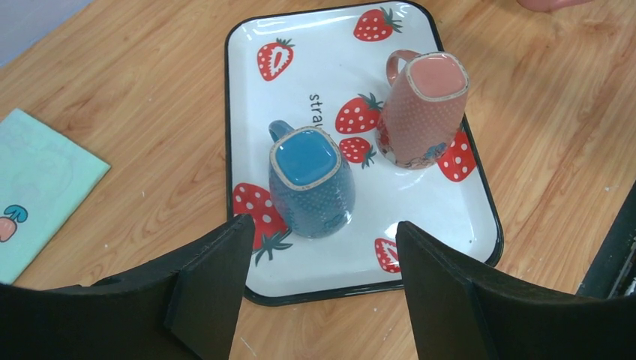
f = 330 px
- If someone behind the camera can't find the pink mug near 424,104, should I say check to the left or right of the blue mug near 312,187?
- right
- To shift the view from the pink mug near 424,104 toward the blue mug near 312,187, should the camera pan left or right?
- left
